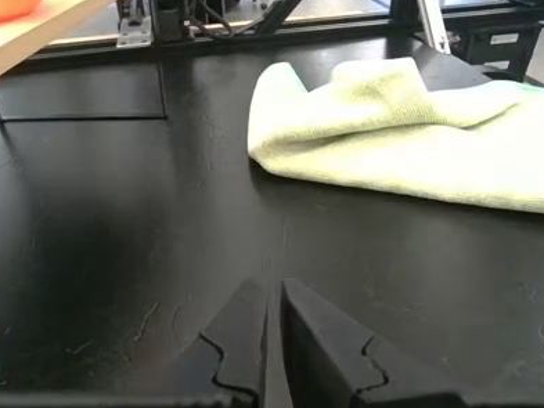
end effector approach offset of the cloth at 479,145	25.0 centimeters.
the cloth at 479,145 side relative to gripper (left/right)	Right.
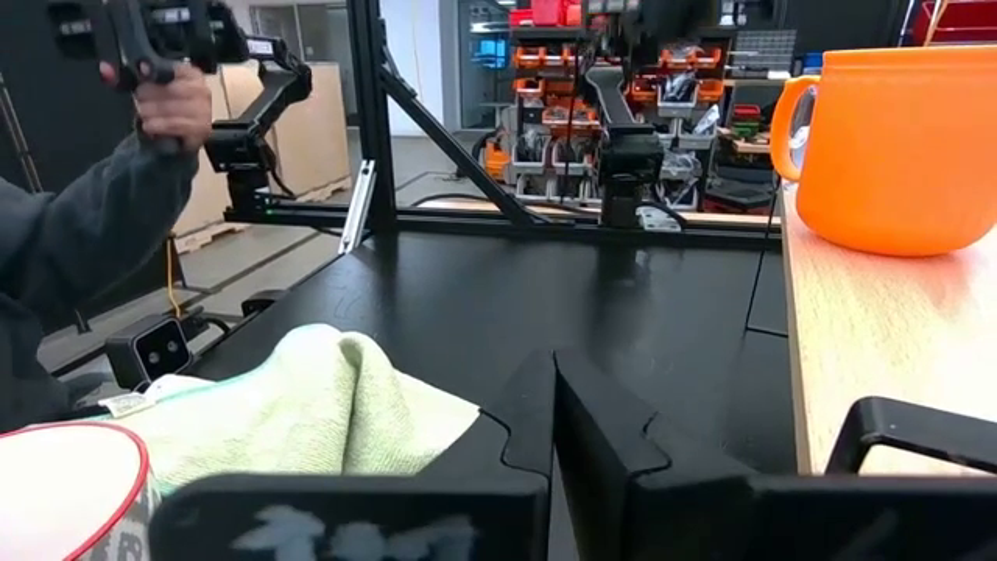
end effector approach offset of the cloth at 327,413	12.3 centimeters.
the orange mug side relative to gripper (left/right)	Right.
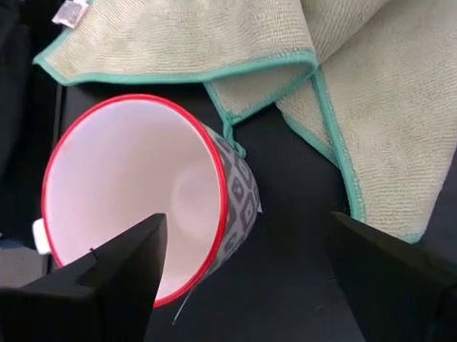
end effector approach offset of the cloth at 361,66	9.8 centimeters.
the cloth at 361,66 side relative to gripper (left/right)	Right.
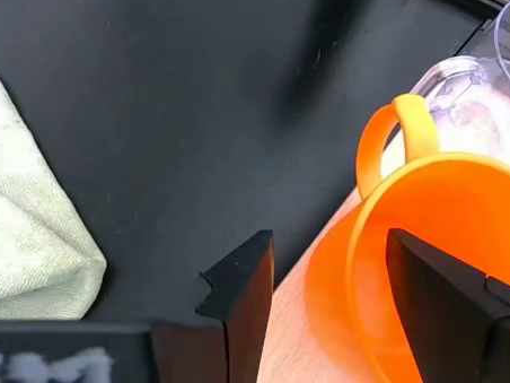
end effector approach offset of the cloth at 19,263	12.2 centimeters.
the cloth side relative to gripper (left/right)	Left.
